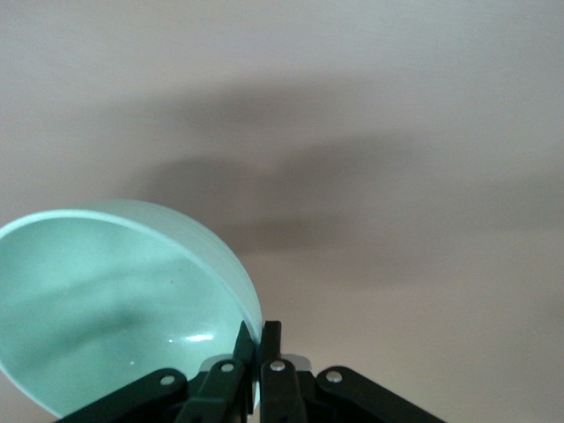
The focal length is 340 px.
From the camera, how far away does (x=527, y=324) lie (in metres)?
0.310

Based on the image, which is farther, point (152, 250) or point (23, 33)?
point (23, 33)

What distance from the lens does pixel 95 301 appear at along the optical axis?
185 millimetres

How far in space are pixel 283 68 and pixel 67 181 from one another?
21.5 centimetres

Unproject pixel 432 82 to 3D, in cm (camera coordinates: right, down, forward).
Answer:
(10.2, -9.0, 23.4)

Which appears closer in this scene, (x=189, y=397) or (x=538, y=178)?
(x=189, y=397)

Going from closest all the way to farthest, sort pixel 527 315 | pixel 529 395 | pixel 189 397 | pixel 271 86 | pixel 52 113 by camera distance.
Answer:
pixel 189 397 < pixel 271 86 < pixel 52 113 < pixel 527 315 < pixel 529 395

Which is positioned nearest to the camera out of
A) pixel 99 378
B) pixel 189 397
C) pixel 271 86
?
pixel 189 397

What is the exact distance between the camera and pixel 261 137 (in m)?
0.264

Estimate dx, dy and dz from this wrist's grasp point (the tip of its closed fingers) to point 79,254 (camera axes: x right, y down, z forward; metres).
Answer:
(-0.092, -0.039, 0.007)

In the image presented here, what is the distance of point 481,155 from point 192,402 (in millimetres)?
251

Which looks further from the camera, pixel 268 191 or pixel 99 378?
pixel 268 191

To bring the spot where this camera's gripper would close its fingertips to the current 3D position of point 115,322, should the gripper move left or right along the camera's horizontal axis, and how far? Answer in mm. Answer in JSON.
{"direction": "left", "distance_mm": 84}

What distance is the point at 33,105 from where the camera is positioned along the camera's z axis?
274 mm

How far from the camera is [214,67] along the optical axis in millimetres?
246

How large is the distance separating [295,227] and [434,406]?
0.264 m

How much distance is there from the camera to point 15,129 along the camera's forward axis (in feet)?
0.937

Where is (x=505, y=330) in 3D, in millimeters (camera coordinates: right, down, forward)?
(206, 109, 315)

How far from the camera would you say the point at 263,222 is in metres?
0.295

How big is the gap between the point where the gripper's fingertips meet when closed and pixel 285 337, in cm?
19.9

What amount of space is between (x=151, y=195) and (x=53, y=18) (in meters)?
0.145

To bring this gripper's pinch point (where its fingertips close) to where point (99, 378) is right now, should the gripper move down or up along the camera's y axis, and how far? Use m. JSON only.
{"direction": "down", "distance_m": 0.029}

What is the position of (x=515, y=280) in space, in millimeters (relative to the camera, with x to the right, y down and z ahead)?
(199, 58, 291)

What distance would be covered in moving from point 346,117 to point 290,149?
4.8 cm

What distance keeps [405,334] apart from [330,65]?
10.03 inches

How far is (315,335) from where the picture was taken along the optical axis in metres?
0.343

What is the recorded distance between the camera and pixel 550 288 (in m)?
0.291
